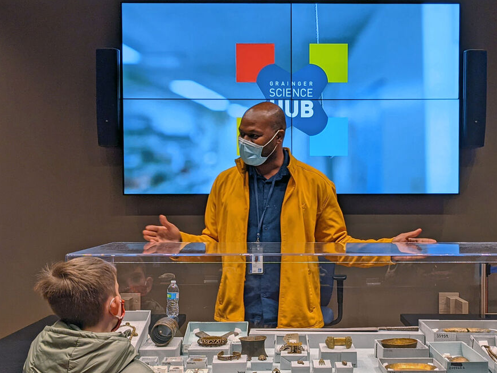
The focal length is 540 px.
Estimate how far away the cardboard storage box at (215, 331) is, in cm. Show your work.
Edge pixels: (184, 334), (248, 323)
True size: about 22.3 cm
Apparent size = sqrt((248 - 184)^2 + (334 - 323)^2) = 65 px
Depth = focal length * true size / apparent size = 540 * 22.3 / 65 = 185.3 cm
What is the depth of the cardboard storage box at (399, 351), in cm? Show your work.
Edge pixels: (375, 348), (428, 348)
True size: about 17.4 cm
Apparent size = 428 - 375 = 53 px
Depth = focal length * true size / apparent size = 540 * 17.4 / 53 = 177.3 cm
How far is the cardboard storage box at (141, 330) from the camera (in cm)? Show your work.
Edge pixels: (138, 310), (138, 352)
True size: about 13.8 cm
Apparent size = 352 - 310 = 42 px
Depth = focal length * true size / apparent size = 540 * 13.8 / 42 = 177.4 cm
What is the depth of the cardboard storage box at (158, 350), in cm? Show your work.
Edge pixels: (139, 349), (181, 347)
True size: about 13.7 cm
Apparent size = sqrt((181 - 139)^2 + (349 - 347)^2) = 42 px
Depth = focal length * true size / apparent size = 540 * 13.7 / 42 = 176.1 cm
